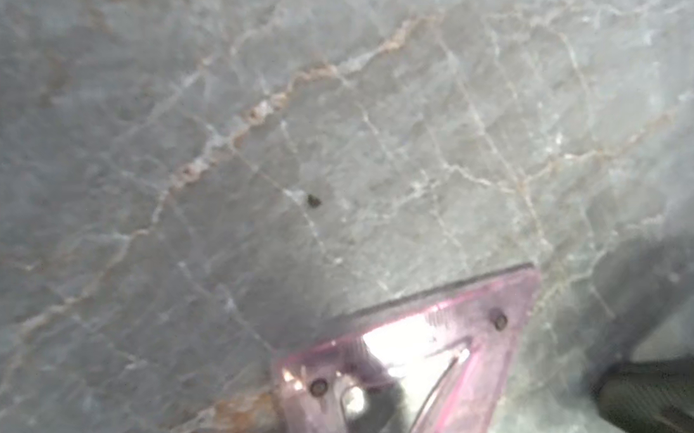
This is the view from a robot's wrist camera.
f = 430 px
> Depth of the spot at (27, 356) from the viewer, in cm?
7.9
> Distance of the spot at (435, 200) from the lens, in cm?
9.8
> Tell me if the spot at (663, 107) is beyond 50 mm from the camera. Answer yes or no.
yes
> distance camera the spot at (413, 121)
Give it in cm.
9.4
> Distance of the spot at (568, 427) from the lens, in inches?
4.7
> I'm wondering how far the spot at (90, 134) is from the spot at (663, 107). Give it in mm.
135
